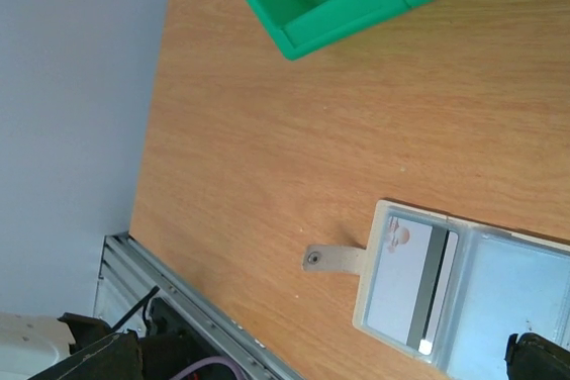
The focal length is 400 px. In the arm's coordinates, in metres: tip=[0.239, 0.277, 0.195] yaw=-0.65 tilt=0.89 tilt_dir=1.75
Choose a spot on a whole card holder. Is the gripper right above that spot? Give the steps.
Whole card holder: pixel (450, 284)
Spot straight below the gripper: (534, 295)
Gap right in the picture ≈ -0.050 m
Gap up in the picture ≈ 0.003 m
Picture right, in the arm's axes = (cos(yaw), sin(yaw)) = (cos(-0.65), sin(-0.65)) = (0.796, -0.605)
Picture up, in the arm's axes = (-sin(yaw), cos(yaw)) = (0.605, 0.796)
Move = gap right · picture right + gap up · picture up = -0.050 · (0.796, -0.605) + 0.003 · (0.605, 0.796) = (-0.038, 0.033) m
Target = tip + move = (0.239, 0.277) + (-0.038, 0.033) = (0.201, 0.310) m
Length of the move = √((-0.038)² + 0.033²) = 0.050 m
Lined up (within 0.02 m)? 0.050 ≥ 0.02, so no
